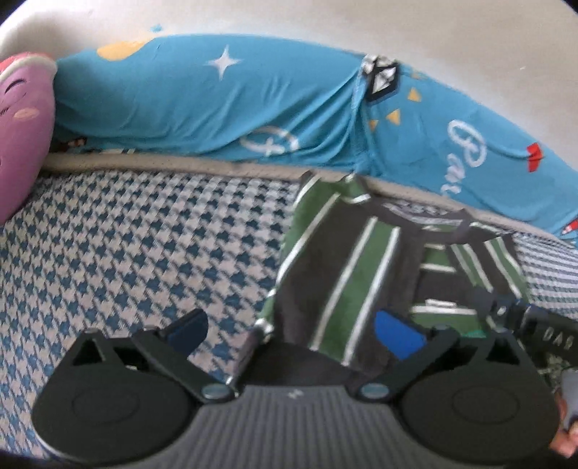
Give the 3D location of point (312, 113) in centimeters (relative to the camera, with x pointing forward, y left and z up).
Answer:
(31.1, -2.2, 17.0)

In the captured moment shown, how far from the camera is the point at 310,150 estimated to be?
13.04 inches

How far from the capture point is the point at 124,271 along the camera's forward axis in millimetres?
209

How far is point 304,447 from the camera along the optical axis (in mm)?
42

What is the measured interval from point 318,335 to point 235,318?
65mm

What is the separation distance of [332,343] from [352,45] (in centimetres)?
40.9

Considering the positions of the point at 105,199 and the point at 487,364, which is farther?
the point at 105,199

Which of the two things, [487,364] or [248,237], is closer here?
[487,364]

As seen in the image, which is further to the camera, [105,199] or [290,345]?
[105,199]

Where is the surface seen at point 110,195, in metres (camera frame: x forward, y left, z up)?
(0.265, 0.222, 0.064)

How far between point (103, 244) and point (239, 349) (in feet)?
0.566

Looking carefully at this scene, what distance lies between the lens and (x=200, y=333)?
0.123 m

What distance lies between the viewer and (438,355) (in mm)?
72

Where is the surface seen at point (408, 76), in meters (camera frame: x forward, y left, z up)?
(0.291, -0.155, 0.236)

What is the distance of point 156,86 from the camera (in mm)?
281

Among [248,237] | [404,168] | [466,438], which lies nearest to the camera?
[466,438]

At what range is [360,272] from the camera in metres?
0.241

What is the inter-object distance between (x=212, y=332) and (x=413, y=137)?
1.105 ft

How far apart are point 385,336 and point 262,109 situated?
0.975ft

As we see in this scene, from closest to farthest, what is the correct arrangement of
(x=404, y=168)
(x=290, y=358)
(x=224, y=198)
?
1. (x=290, y=358)
2. (x=224, y=198)
3. (x=404, y=168)

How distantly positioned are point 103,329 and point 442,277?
0.327m

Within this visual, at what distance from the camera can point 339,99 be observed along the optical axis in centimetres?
30.0

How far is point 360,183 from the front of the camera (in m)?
0.310
